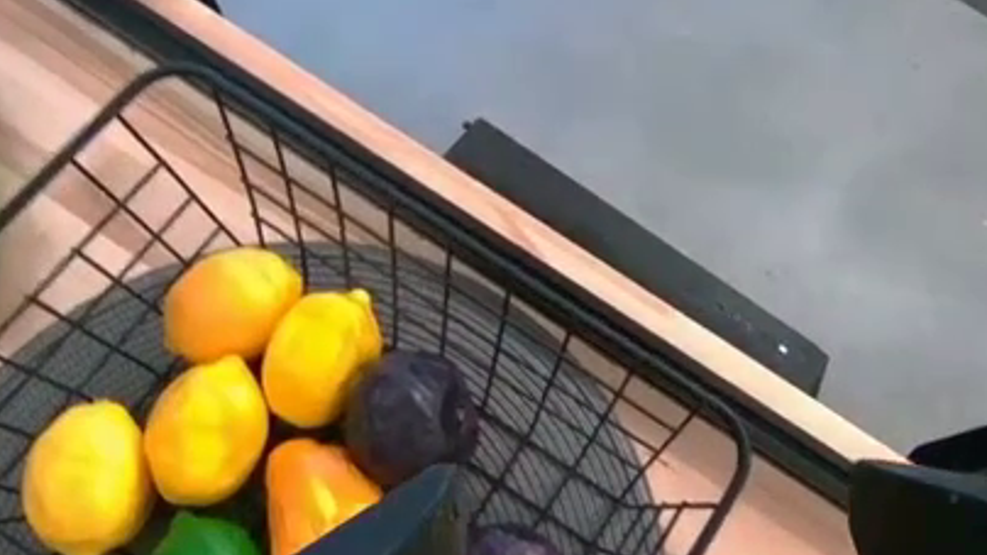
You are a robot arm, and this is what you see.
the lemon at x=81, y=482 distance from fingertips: 0.326 m
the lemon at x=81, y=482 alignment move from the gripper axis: left by 0.230 m; down by 0.114 m
